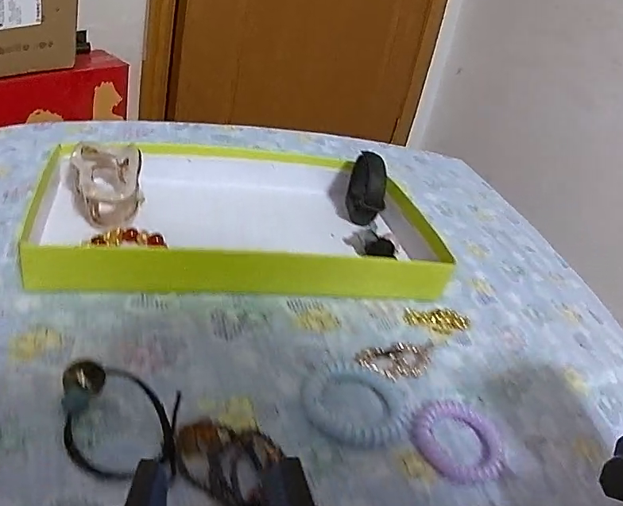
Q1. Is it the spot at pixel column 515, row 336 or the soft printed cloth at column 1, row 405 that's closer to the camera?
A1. The soft printed cloth at column 1, row 405

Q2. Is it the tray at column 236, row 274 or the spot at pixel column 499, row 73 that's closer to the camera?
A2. The tray at column 236, row 274

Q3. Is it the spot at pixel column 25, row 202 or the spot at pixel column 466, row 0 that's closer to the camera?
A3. The spot at pixel column 25, row 202

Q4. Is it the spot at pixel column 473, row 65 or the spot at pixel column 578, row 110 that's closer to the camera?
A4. The spot at pixel column 578, row 110

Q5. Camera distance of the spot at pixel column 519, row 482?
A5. 0.225 meters

